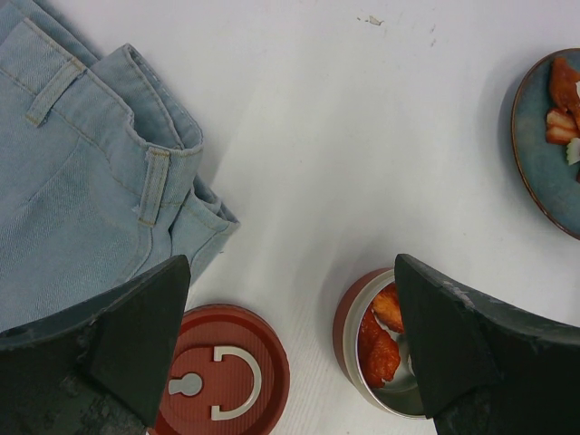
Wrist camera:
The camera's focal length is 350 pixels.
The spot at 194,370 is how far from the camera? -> 10.4 inches
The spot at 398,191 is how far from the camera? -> 13.3 inches
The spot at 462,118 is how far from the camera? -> 14.3 inches
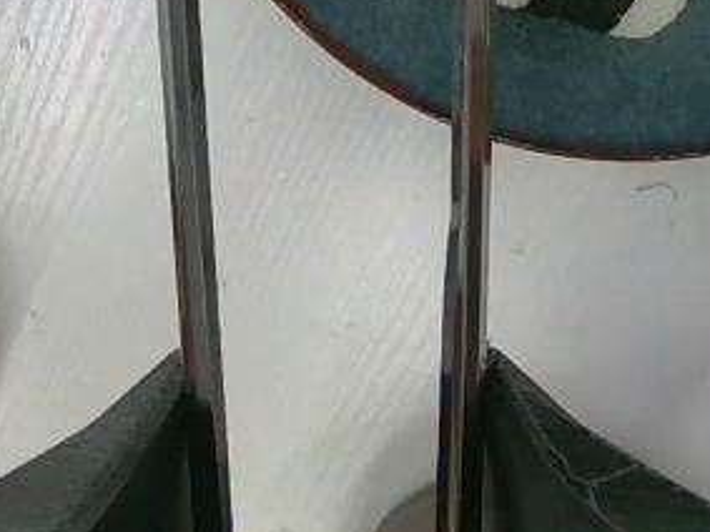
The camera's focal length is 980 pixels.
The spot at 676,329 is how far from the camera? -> 10.8 inches
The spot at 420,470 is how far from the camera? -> 11.9 inches
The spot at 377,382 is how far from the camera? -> 11.4 inches
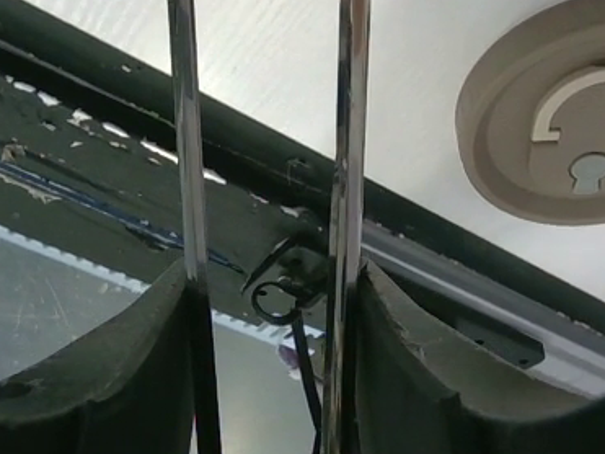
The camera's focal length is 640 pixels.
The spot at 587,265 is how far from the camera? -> 14.4 inches
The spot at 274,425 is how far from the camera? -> 22.5 inches
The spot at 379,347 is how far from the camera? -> 3.9 inches
